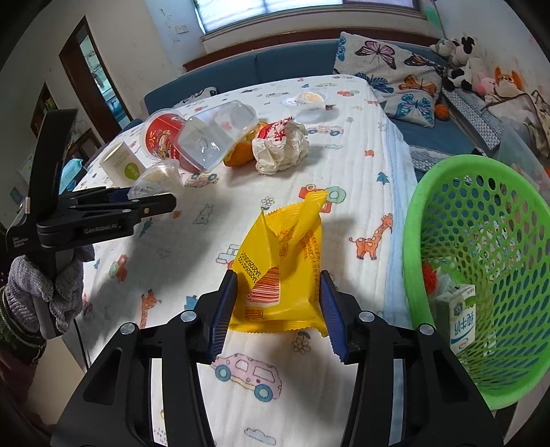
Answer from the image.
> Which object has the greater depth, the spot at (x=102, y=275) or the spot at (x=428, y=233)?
the spot at (x=428, y=233)
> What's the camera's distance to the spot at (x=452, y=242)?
256 mm
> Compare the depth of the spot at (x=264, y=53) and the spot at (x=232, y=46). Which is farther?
the spot at (x=232, y=46)
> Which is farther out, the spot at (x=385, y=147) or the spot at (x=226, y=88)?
the spot at (x=226, y=88)
